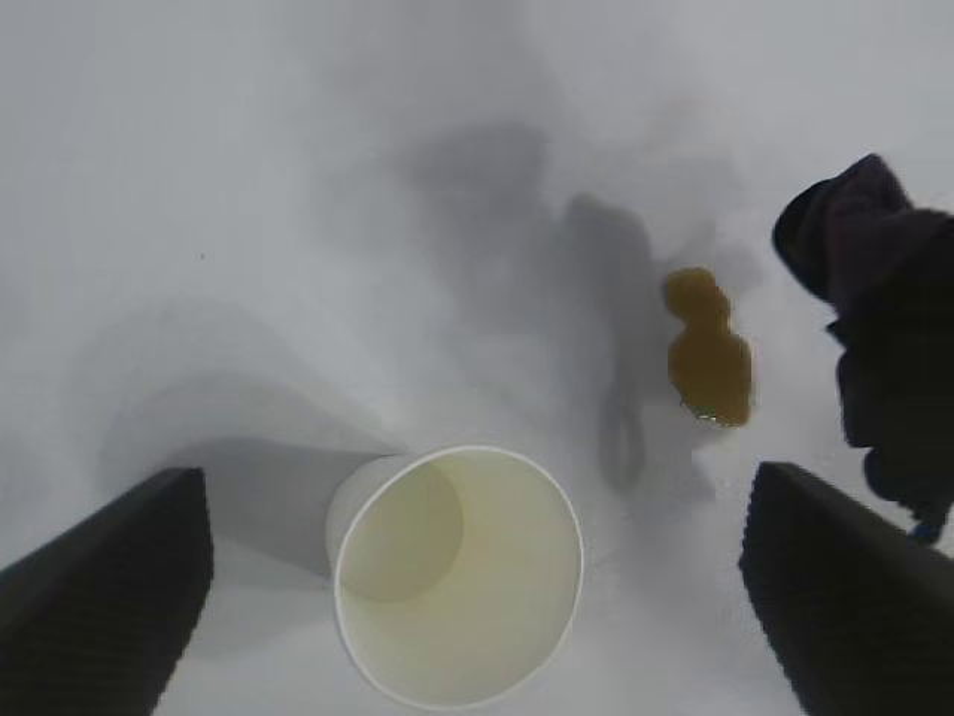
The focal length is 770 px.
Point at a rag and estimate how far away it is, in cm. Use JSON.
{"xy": [880, 299], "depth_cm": 19.8}
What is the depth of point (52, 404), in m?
0.234
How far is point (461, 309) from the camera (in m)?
0.286
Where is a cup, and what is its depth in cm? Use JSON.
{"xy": [459, 575], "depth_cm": 26.6}
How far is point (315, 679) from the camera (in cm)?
25.6
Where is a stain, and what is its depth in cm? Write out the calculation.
Pixel: (708, 358)
Edge pixels: (707, 270), (712, 420)
Apparent span = √((712 − 707)² + (420 − 270)²) = 150 px
Real span ≈ 6.2 cm
Distance = focal length × real span ÷ apparent span = 770 × 6.2 ÷ 150 = 31.8 cm
